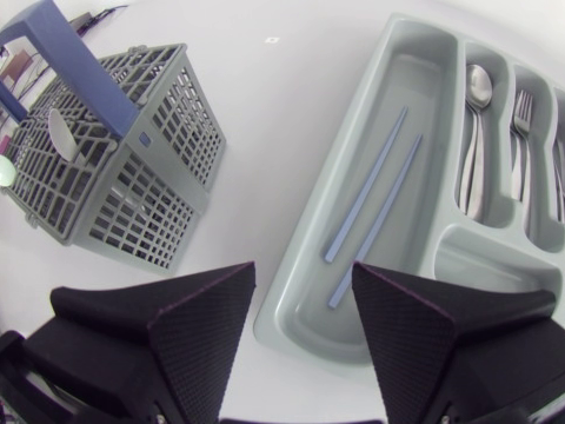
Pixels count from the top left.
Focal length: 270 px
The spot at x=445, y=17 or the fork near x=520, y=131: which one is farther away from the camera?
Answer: The spot at x=445, y=17
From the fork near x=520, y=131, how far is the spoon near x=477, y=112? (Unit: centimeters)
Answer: About 6.4cm
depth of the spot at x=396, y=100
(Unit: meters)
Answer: About 0.246m
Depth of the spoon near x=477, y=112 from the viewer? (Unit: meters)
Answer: About 0.217m
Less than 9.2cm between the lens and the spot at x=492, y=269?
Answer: Nope
